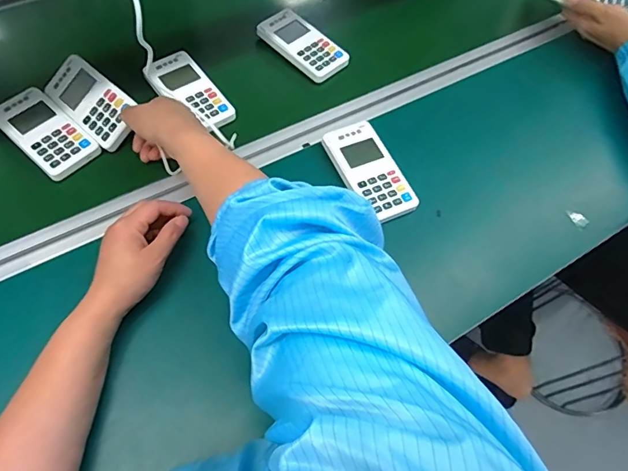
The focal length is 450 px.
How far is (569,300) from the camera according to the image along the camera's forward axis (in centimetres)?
156.1

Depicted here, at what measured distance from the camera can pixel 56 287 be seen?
497 millimetres

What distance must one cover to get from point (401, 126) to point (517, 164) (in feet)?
0.622

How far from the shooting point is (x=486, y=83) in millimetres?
738

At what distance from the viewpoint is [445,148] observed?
2.205 feet

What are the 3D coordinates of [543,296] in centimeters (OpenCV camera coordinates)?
(63.1, 16.8, 129.2)

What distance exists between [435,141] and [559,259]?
0.751 ft

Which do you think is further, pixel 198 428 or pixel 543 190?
pixel 543 190

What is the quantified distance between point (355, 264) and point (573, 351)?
1.422m

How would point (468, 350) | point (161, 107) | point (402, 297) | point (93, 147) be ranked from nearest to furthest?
point (402, 297), point (161, 107), point (93, 147), point (468, 350)

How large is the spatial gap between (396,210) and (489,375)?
35.08 inches

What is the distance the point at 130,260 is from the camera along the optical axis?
435 mm

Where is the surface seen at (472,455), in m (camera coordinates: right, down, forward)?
(0.059, 0.083, 0.174)

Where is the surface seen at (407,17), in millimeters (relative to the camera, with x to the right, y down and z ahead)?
(291, -683, 1435)

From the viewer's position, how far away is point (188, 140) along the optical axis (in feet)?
1.495

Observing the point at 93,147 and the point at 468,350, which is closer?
the point at 93,147

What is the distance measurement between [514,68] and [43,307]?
2.555 ft

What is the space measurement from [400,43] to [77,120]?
3.857 ft

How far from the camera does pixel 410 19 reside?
1.438 metres

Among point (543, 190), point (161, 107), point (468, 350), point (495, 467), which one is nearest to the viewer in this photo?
point (495, 467)

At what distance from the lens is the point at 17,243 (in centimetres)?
49.0

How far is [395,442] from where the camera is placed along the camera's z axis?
0.175 metres

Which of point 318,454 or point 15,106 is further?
point 15,106
